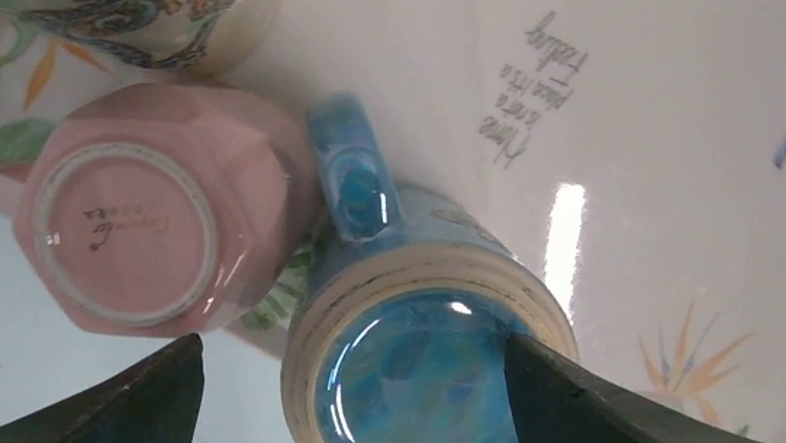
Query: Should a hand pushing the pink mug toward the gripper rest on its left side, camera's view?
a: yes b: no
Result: a: yes
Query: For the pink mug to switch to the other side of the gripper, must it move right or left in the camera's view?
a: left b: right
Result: b: right
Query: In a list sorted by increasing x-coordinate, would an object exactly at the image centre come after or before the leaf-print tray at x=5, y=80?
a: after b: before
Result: a: after
